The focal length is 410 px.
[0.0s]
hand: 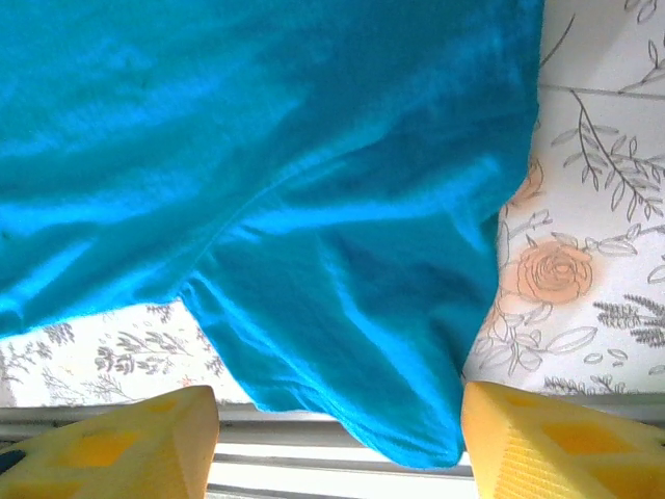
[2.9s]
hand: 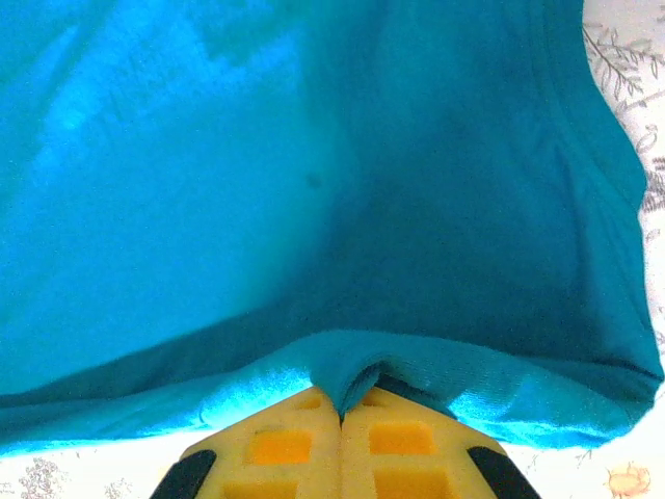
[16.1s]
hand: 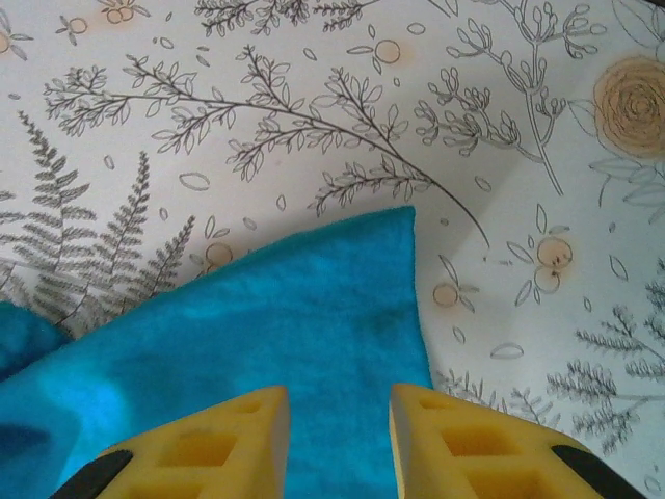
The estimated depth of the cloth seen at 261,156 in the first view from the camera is 18.3 cm.
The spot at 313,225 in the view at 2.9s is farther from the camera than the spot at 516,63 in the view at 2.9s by 4.5 cm.
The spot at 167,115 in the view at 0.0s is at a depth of 19.9 cm.
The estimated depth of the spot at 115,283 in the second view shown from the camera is 27.8 cm.
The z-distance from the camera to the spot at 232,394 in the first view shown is 25.8 cm.
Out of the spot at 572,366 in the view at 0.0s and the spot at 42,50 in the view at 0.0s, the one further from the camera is the spot at 42,50 in the view at 0.0s.
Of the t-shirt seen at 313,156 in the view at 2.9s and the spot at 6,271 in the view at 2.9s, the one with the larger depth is the spot at 6,271 in the view at 2.9s.
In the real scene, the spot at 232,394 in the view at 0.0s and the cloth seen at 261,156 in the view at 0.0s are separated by 15.7 cm, point to point.
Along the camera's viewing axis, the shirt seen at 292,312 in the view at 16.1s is 13.1 cm out.
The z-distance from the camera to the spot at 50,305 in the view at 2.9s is 30.1 cm.
